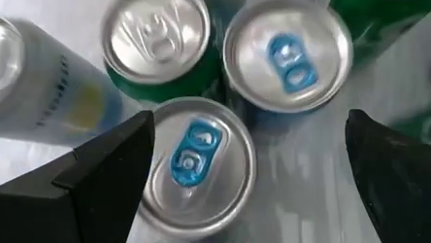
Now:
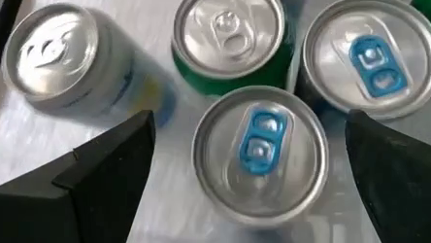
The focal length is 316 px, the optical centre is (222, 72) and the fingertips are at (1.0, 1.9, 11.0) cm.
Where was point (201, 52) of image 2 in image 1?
[130, 58]
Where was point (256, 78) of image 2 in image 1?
[186, 80]
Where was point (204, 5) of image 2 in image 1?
[130, 11]
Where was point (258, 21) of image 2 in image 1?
[185, 25]
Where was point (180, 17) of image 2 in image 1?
[105, 24]
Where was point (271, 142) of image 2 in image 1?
[201, 153]
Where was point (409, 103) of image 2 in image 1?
[321, 95]
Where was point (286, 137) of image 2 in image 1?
[219, 148]
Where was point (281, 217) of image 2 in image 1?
[211, 226]
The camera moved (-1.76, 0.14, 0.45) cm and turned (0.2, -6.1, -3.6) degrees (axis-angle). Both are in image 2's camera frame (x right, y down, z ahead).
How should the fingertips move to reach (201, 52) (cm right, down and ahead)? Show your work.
Match in image 1: (130, 58)
Lens distortion: small
With the camera's turn undone = (130, 58) rotated by (-0.2, 6.1, 3.6) degrees = (167, 55)
Parallax in x = 167 - 201 = -34 px
Pixels from centre = 167 - 222 = -55 px
Depth = (focal length * move right - pixels from centre * move ahead) / parallax = (316 * (-1.76) - (-55) * 0.45) / (-34) = (-556.16 - (-24.75)) / (-34) = -531.41 / (-34) = 15.6 cm
Right of the camera = (x - centre x) * depth / focal length = (201 - 222) * 15.6 / 316 = -1.0 cm
Down from the camera = (y - centre y) * depth / focal length = (52 - 72) * 15.6 / 316 = -1.0 cm
From the fingertips = (right, down, depth) - fingertips = (-1.0, -1.0, 15.6) - (1.0, 1.9, 11.0) = (-2.0, -2.9, 4.6) cm
Would the fingertips close on that exact spot? no
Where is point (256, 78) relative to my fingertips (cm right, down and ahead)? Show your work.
Match in image 1: (186, 80)
Lens distortion: small
With the camera's turn undone = (186, 80) rotated by (-0.2, 6.1, 3.6) degrees = (219, 80)
Parallax in x = 219 - 256 = -37 px
Pixels from centre = 219 - 222 = -3 px
Depth = (focal length * move right - pixels from centre * move ahead) / parallax = (316 * (-1.76) - (-3) * 0.45) / (-37) = (-556.16 - (-1.35)) / (-37) = -554.81 / (-37) = 15.0 cm
Right of the camera = (x - centre x) * depth / focal length = (256 - 222) * 15.0 / 316 = 1.6 cm
Down from the camera = (y - centre y) * depth / focal length = (78 - 72) * 15.0 / 316 = 0.3 cm
From the fingertips = (right, down, depth) - fingertips = (1.6, 0.3, 15.0) - (1.0, 1.9, 11.0) = (0.6, -1.6, 4.0) cm
Would the fingertips close on that exact spot? no
